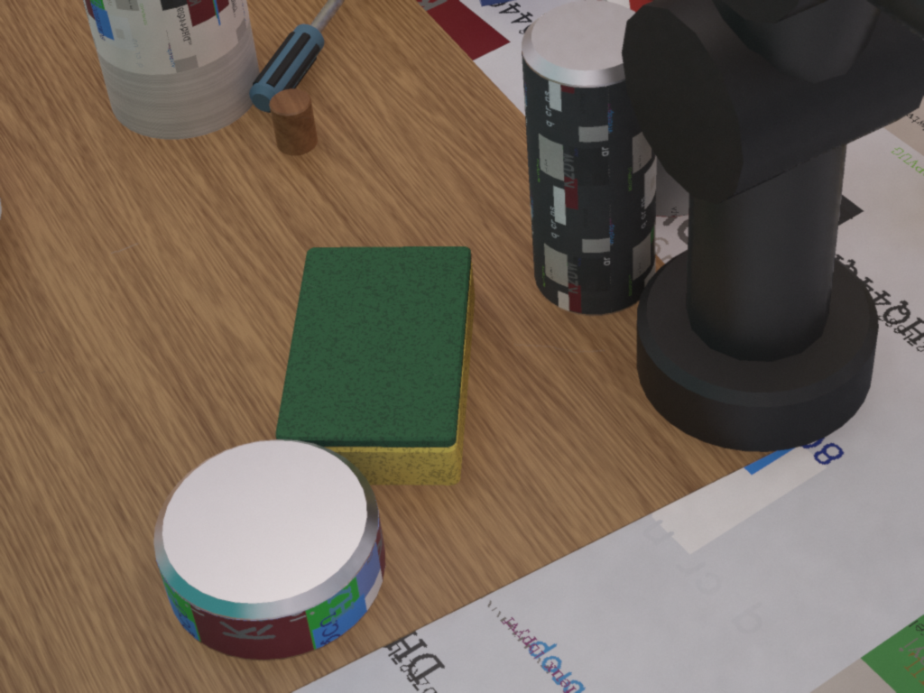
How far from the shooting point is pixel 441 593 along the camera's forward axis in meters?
0.71

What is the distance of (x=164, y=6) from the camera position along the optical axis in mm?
850

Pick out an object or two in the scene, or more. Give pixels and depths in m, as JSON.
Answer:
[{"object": "cylinder", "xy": [293, 122], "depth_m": 0.876}, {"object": "can", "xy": [271, 549], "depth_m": 0.685}]

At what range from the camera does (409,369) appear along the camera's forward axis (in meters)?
0.75

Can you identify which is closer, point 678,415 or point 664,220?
point 678,415

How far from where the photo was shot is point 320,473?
70.8cm

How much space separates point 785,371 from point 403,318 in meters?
0.16

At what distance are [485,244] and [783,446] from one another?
0.582 ft

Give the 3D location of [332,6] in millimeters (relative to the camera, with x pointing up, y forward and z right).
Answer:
(174, 953, -67)

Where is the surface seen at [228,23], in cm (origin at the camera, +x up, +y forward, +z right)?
(15.3, 87.8, -11.0)

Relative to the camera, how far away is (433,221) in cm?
85.3

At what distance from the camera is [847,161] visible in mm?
863

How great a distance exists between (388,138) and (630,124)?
0.20m

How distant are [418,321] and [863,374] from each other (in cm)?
18.1

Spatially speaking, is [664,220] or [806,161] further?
[664,220]

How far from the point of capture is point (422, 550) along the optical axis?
0.72 meters

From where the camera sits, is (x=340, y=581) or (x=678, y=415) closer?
(x=340, y=581)

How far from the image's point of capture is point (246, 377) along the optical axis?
2.604ft
